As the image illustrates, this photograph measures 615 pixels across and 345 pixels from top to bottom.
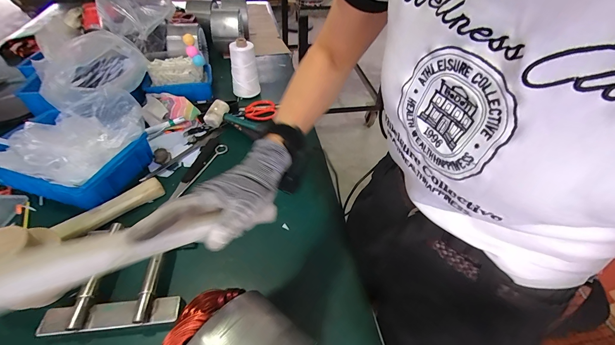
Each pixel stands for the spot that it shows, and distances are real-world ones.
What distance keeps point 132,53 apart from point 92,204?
0.423 metres

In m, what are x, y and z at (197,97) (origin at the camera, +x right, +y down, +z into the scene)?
(-0.337, -0.232, 0.848)

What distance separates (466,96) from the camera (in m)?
0.185

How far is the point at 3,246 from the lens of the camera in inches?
15.03

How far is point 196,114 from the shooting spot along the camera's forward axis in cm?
78.1

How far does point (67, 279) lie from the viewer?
19.5 cm

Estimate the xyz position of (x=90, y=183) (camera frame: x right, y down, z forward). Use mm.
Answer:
(-408, 21, 519)

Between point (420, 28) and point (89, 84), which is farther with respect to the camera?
point (89, 84)

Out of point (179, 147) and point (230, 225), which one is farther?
point (179, 147)

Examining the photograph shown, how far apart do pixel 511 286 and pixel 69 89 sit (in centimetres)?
91.3

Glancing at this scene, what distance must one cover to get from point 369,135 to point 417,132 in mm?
1745

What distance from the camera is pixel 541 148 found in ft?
0.507

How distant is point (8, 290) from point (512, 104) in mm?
329

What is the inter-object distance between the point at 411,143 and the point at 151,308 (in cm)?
45.3

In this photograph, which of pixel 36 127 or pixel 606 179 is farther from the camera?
pixel 36 127

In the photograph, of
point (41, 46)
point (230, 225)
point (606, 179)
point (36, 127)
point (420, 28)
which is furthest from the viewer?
point (41, 46)

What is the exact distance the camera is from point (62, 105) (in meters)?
0.584

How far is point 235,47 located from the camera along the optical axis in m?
0.799

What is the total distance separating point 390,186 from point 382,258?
0.104 metres

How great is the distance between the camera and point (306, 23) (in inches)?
55.96

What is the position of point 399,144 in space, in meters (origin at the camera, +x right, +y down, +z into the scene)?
(0.089, -0.027, 0.269)

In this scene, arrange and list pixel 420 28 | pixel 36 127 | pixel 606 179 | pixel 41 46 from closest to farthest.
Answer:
pixel 606 179, pixel 420 28, pixel 36 127, pixel 41 46

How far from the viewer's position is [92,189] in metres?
0.528
